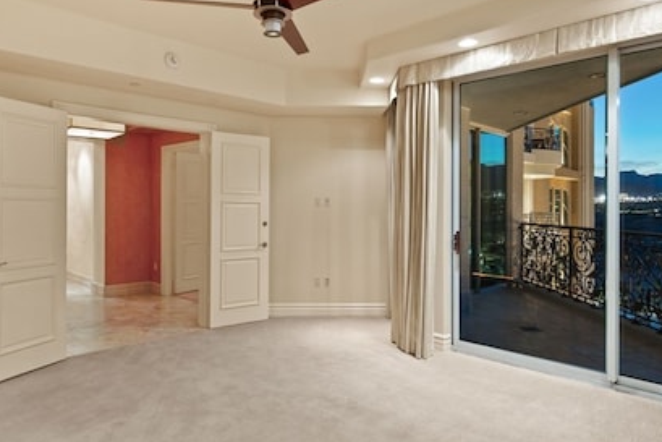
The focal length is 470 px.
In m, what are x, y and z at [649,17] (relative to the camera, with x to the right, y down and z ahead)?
(1.99, -1.27, 2.90)

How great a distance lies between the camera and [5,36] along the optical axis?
10.9ft

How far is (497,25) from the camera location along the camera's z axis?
329 centimetres

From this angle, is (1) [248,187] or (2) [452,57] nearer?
(2) [452,57]

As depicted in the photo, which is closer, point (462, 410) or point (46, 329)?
point (462, 410)

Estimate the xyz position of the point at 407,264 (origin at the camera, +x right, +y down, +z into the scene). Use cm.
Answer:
(69, 39, 436)

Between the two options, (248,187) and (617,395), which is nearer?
(617,395)

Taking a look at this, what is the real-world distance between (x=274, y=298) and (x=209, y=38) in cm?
302

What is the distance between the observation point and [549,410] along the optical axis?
3.10 m

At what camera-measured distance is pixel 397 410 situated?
3.10 m

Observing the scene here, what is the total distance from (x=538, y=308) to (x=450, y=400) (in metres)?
1.82

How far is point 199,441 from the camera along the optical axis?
2715 millimetres

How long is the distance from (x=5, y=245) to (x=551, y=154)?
4.45 meters

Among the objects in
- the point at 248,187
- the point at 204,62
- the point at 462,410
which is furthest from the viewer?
the point at 248,187

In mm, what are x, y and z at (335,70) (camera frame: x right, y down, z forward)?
(51, -1663, 5149)

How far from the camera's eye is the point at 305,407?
315 centimetres

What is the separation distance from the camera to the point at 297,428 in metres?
2.86

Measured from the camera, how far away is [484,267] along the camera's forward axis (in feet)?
14.8

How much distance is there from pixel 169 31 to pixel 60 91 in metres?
1.10

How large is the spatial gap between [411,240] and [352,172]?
1651 millimetres

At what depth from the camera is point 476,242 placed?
14.7ft

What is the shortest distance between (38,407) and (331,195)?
3528mm

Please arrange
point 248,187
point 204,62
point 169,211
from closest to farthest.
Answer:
point 204,62, point 248,187, point 169,211
